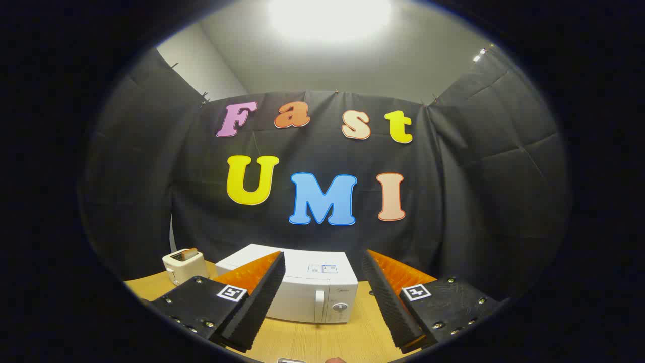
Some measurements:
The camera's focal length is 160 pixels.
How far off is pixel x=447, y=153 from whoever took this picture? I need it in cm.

71.1

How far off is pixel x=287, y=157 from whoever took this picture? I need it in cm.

87.8

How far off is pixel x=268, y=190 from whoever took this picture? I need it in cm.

83.5

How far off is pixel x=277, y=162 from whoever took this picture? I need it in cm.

86.9

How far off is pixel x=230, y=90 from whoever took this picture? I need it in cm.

162.4

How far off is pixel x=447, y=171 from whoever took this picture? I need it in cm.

69.3

